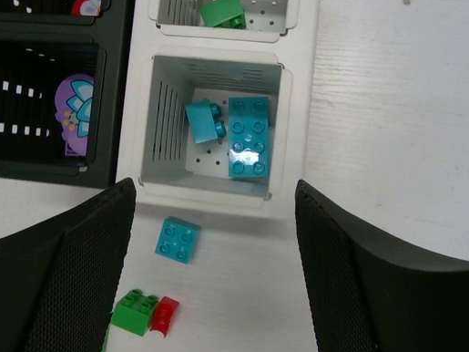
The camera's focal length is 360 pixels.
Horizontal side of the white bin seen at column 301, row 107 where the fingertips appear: left
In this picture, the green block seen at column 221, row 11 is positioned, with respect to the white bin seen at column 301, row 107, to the left.
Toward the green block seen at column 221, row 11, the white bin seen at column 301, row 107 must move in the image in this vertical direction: up.
